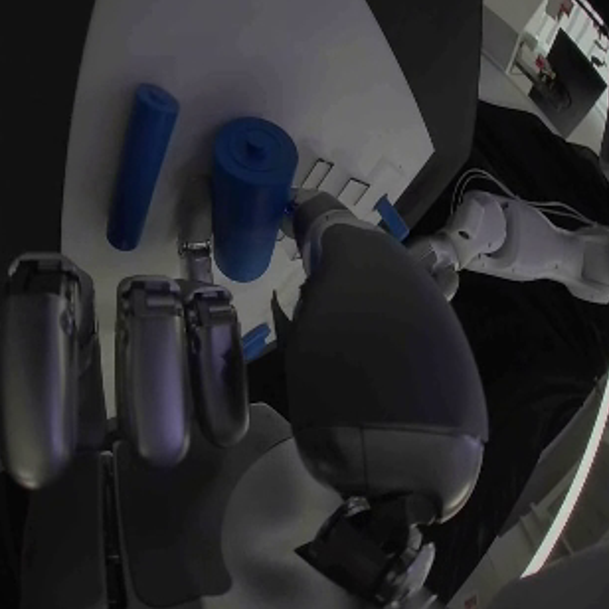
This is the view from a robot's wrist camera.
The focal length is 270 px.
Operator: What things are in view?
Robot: A robotic hand, a thick blue cylinder, a thinner blue rod, other small blue pieces, a pale tabletop and a light-coloured robot arm.
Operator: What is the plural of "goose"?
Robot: Geese.
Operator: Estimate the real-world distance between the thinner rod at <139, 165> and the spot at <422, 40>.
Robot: 18.7 cm
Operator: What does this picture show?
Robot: A dark robotic hand reaches over a pale tabletop with blue cylinders on it, while a light-coloured robot arm is visible to the right.
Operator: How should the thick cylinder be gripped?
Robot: Around its sides, firmly but gently.
